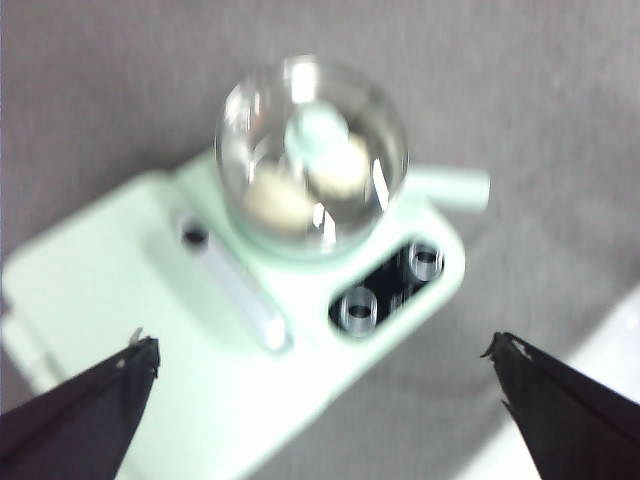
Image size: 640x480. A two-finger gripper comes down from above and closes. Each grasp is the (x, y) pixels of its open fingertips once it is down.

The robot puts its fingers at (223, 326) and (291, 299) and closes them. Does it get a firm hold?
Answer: Yes

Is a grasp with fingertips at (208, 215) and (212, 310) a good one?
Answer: No

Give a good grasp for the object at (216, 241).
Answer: [[212, 304], [259, 267]]

